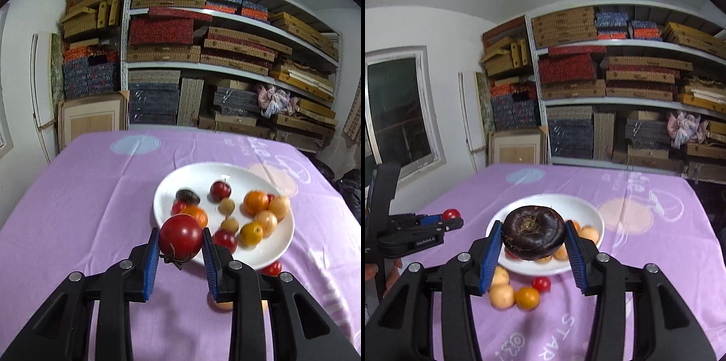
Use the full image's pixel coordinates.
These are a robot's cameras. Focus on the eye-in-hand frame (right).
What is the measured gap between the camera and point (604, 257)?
7.5 cm

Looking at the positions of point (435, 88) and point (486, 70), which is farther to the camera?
point (486, 70)

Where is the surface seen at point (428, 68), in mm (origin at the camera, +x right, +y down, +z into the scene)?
(-996, -1003, 985)

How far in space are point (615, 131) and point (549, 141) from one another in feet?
1.954

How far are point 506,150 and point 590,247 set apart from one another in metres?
1.600

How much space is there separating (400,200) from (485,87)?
1.378 metres

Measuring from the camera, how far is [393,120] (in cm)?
93.6

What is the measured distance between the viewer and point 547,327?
185 mm

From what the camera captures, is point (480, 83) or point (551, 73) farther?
point (480, 83)

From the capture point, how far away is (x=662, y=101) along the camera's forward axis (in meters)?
0.936

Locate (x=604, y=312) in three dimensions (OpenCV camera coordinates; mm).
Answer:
(22, 46, 44)

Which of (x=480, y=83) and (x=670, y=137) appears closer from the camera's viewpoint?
(x=670, y=137)

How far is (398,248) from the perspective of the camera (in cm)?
11.6

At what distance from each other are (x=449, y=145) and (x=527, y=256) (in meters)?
1.573

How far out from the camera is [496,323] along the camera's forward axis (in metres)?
0.190

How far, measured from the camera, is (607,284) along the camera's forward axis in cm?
5.8

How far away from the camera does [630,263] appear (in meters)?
0.276
